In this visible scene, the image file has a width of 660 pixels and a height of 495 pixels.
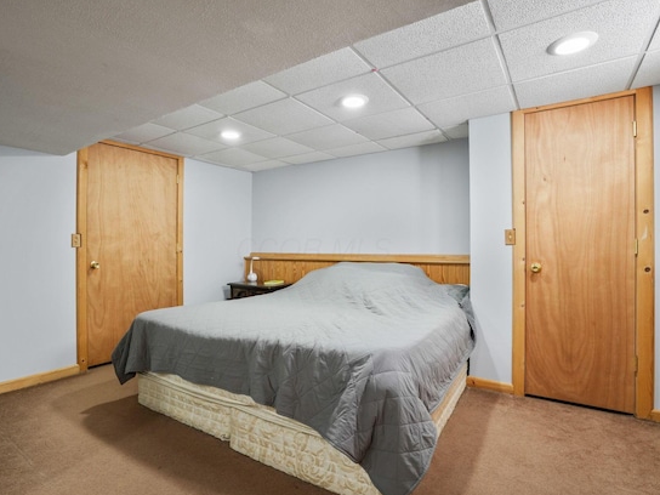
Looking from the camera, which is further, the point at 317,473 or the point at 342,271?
the point at 342,271

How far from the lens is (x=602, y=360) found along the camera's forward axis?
2496mm

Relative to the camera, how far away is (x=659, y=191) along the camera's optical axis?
92.5 inches

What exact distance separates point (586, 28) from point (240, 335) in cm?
224

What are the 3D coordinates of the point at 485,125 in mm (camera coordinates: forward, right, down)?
(2870, 1215, -956)

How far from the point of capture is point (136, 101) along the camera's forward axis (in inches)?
68.5

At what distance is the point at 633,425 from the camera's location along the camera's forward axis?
90.5 inches

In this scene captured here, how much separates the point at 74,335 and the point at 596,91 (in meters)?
4.41

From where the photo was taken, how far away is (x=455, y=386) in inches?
97.3

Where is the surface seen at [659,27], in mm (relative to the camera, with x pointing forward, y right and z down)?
(1715, 1502, -1008)

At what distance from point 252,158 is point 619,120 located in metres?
3.19

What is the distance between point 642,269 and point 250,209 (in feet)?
13.1

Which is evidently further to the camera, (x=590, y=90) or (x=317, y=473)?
(x=590, y=90)

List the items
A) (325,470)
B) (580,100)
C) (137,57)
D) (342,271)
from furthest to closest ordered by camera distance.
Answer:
(342,271) > (580,100) > (325,470) > (137,57)

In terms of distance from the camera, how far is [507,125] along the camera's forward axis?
2.80 meters

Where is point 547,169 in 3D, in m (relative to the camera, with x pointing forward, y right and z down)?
(2.68, 1.58, -0.57)

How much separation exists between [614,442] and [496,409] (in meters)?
0.61

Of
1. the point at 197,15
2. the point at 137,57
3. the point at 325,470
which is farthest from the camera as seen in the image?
the point at 325,470

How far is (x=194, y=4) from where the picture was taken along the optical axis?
1.07 m

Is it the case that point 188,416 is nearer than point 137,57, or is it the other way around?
point 137,57

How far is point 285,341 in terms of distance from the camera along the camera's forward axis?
1.80 metres

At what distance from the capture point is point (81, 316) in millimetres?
3067

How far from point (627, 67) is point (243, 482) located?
9.83 feet
